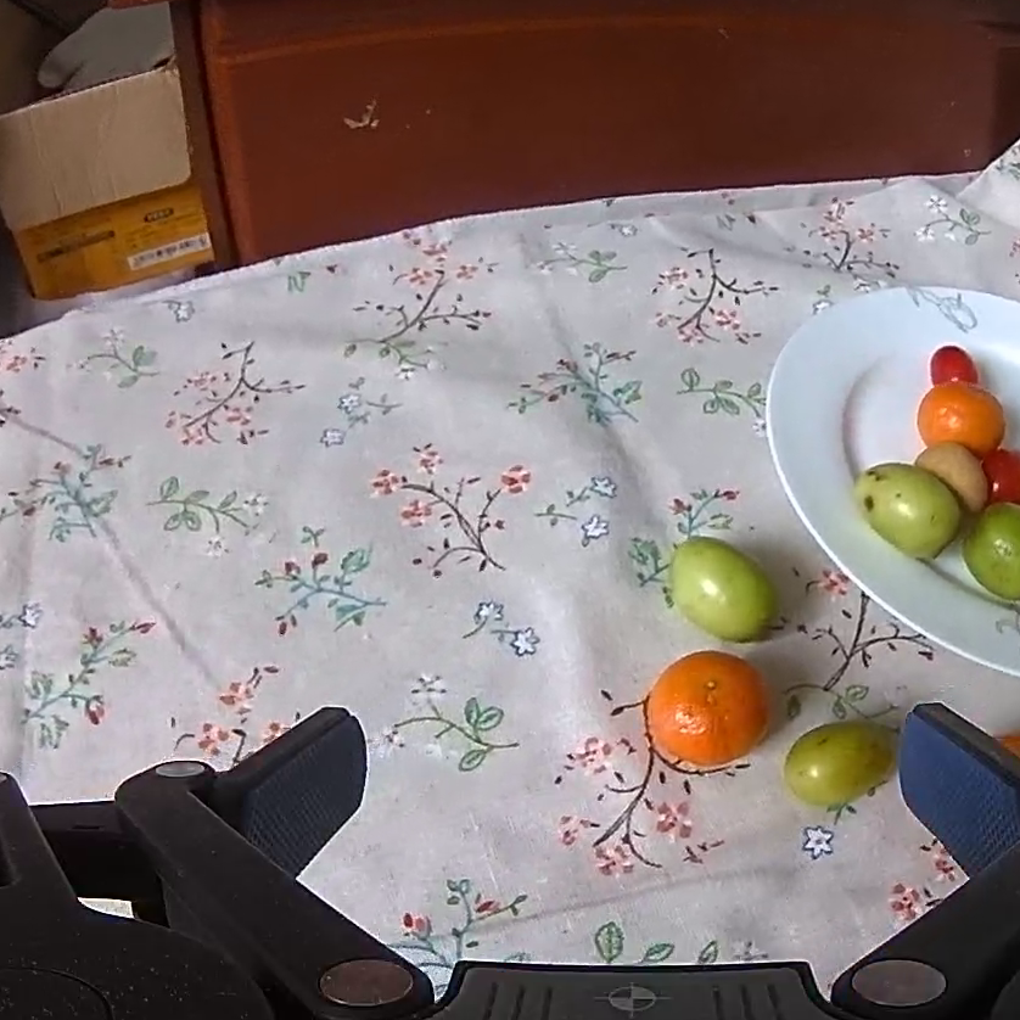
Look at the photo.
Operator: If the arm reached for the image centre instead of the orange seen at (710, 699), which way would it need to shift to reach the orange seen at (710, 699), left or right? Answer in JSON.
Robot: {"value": "right"}
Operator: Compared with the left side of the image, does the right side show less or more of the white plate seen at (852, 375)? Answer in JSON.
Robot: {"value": "more"}
